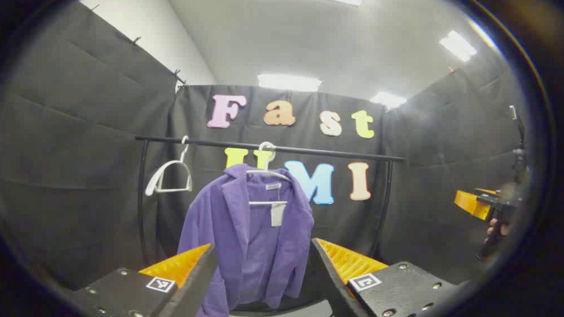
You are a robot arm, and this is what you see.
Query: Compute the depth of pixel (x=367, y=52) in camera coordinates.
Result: 6.0 ft.
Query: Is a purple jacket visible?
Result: Yes.
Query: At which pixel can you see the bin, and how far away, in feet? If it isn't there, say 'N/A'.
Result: N/A
